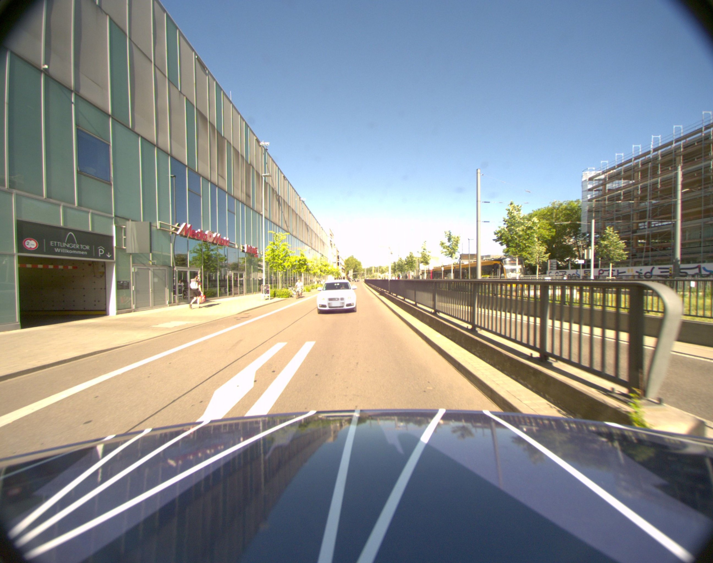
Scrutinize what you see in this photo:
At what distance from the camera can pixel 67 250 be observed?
384 inches

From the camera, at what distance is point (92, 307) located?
12.1m

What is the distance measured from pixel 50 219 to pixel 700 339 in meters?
19.8

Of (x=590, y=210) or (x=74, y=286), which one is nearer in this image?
(x=74, y=286)

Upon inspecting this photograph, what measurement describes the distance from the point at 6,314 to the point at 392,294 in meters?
15.7

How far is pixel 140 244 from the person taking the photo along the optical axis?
38.9 ft

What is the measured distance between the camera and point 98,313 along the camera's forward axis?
39.6 feet

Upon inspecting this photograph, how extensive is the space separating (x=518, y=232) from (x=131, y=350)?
56.0 ft

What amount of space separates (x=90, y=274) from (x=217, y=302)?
23.1ft

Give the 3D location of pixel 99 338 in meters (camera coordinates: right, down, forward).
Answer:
(-8.26, 1.73, 8.00)

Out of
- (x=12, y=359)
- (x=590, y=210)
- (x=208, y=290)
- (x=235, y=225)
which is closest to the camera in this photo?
(x=12, y=359)

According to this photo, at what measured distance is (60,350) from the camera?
22.0 ft

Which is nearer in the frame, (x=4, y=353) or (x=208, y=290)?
(x=4, y=353)

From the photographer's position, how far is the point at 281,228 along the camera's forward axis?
36308mm

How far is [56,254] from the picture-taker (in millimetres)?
9407

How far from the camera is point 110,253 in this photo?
11.4 meters

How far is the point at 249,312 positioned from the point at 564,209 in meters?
70.0

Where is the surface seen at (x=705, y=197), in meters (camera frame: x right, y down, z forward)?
(45.65, -11.40, 32.89)

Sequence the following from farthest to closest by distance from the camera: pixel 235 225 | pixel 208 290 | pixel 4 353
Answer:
pixel 208 290 > pixel 235 225 > pixel 4 353

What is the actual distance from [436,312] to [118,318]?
13858mm

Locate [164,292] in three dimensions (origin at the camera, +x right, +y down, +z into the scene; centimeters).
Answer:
(-1128, 47, 1456)

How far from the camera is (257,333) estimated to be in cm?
871

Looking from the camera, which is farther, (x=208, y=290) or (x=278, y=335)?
(x=208, y=290)
